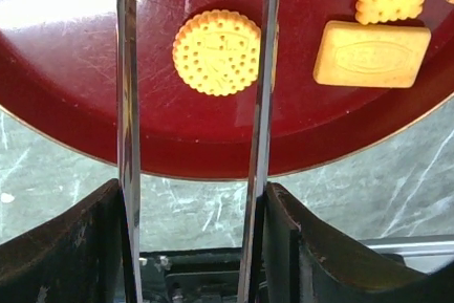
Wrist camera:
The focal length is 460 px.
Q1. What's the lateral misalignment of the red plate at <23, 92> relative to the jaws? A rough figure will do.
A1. 99 mm left

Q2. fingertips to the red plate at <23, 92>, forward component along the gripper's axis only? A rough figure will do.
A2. 95 mm

